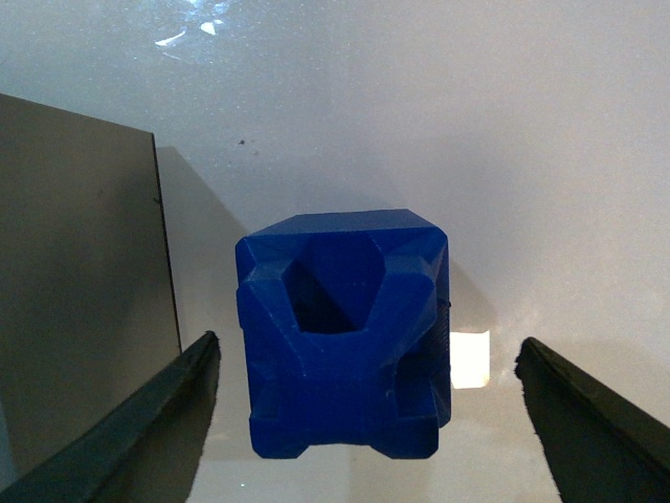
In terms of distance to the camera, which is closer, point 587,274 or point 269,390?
point 269,390

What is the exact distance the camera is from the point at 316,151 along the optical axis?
15.6cm

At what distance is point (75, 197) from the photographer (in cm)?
11.1

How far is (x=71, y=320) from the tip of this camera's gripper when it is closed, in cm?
7.7

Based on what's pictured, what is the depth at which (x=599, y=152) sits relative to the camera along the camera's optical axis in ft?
0.483

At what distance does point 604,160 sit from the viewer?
147mm

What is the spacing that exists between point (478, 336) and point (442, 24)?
11.5cm

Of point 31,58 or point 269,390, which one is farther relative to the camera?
point 31,58

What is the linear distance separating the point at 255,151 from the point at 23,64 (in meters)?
0.098

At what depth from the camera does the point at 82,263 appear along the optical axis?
11.2 centimetres

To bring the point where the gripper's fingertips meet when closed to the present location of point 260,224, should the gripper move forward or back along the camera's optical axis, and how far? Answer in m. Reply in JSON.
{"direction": "forward", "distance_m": 0.061}

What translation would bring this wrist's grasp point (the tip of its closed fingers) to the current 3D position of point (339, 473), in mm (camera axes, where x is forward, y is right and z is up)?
(70, -6, -66)

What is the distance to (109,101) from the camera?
160mm

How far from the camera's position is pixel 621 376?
0.157 meters

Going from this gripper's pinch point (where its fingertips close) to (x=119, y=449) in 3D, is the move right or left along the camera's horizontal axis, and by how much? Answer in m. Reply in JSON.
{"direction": "left", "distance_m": 0.041}

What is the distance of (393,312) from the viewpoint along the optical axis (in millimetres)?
69

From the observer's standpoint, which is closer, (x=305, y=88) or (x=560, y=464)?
(x=560, y=464)

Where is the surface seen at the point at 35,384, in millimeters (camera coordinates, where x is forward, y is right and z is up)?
(95, -69, -29)

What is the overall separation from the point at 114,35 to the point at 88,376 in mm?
126

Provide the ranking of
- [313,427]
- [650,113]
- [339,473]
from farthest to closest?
[339,473] > [650,113] > [313,427]

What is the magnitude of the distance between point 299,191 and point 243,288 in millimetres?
88

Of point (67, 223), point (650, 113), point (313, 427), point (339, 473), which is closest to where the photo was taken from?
point (313, 427)

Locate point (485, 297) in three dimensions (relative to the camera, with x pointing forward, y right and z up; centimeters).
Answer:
(15.7, 5.7, -1.5)

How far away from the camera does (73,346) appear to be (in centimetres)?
10.7

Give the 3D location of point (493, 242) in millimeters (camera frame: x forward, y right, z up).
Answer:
(154, 59, 5)

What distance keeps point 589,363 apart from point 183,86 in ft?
0.611

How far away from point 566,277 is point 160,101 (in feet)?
0.546
